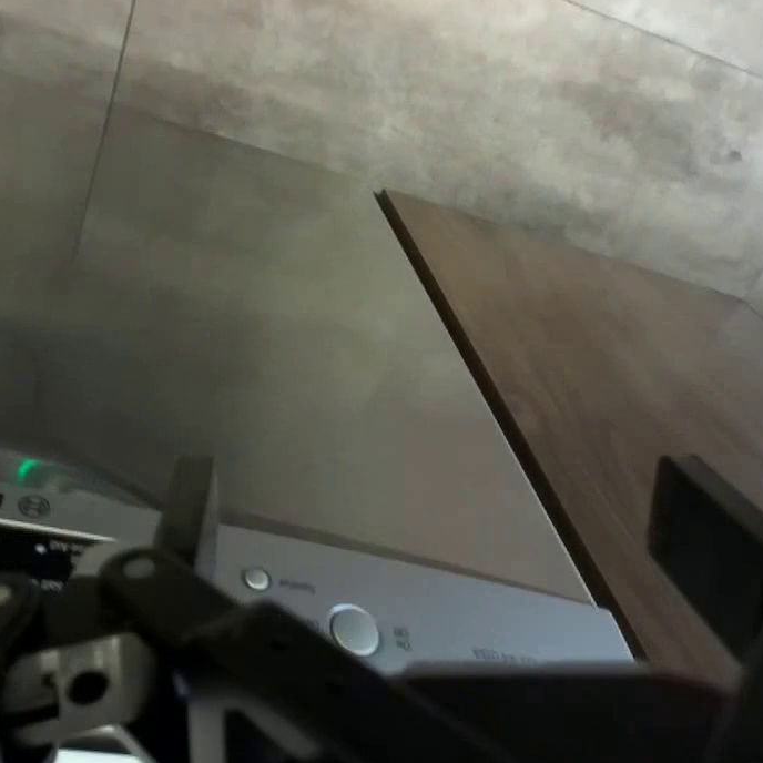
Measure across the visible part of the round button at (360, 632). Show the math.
True span ≈ 2.2 cm
Edge pixels: (329, 617), (380, 642)
Apparent span = √((380 − 329)² + (642 − 617)²) = 57 px
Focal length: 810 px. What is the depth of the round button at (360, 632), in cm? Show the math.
Distance = focal length × true span / apparent span = 810 × 2.2 / 57 = 31.3 cm
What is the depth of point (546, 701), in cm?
9.1
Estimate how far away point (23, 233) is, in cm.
53.0
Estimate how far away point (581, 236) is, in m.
1.073
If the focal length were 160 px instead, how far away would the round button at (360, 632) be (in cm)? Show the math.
Distance = focal length × true span / apparent span = 160 × 2.2 / 57 = 6.2 cm
